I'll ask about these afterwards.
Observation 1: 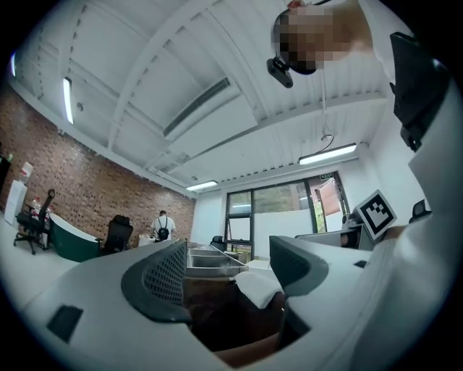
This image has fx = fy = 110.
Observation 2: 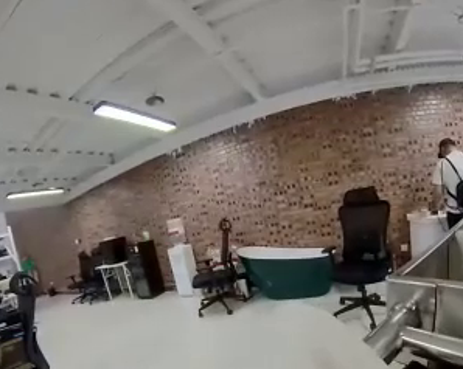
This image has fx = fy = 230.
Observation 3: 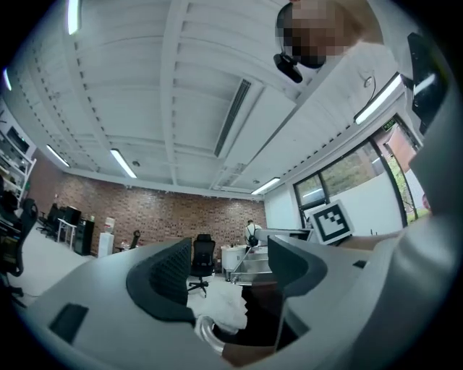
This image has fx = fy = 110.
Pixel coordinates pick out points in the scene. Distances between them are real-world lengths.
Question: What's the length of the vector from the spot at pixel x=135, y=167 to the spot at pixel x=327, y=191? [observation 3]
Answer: The spot at pixel x=135, y=167 and the spot at pixel x=327, y=191 sit about 18.6 feet from each other.

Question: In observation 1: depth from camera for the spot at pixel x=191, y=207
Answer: Measured from the camera, the spot at pixel x=191, y=207 is 14.2 feet away.

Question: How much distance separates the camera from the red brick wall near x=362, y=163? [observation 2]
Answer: The distance between the camera and the red brick wall near x=362, y=163 comes out to 9.8 feet.

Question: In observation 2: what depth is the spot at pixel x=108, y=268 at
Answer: Along the camera's viewing axis, the spot at pixel x=108, y=268 is 14.7 feet out.

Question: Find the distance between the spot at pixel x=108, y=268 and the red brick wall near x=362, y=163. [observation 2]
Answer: Straight-line distance, the spot at pixel x=108, y=268 to the red brick wall near x=362, y=163: 16.8 feet.

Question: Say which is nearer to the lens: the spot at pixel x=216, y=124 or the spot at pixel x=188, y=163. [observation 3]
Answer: Of the spot at pixel x=216, y=124 and the spot at pixel x=188, y=163, the camera is closer to the spot at pixel x=216, y=124.

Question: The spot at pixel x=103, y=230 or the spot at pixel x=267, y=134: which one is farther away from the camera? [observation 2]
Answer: Of the spot at pixel x=103, y=230 and the spot at pixel x=267, y=134, the one with the larger depth is the spot at pixel x=103, y=230.

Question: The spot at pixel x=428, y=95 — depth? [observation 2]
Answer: In camera coordinates, the spot at pixel x=428, y=95 has a depth of 8.7 feet.

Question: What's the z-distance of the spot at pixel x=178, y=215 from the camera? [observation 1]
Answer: The spot at pixel x=178, y=215 sits 12.4 feet from the camera.

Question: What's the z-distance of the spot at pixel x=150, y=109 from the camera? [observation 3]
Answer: The spot at pixel x=150, y=109 appears at a camera distance of 4.4 feet.

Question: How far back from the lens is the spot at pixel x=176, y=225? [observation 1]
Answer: The spot at pixel x=176, y=225 sits 11.8 feet from the camera.

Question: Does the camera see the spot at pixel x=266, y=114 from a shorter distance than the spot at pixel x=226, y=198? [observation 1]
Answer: yes

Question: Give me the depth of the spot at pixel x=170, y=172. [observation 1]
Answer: From where the picture was taken, the spot at pixel x=170, y=172 is about 10.2 feet away.

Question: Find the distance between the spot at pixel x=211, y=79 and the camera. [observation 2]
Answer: From the look of it, the spot at pixel x=211, y=79 is 10.0 feet from the camera.

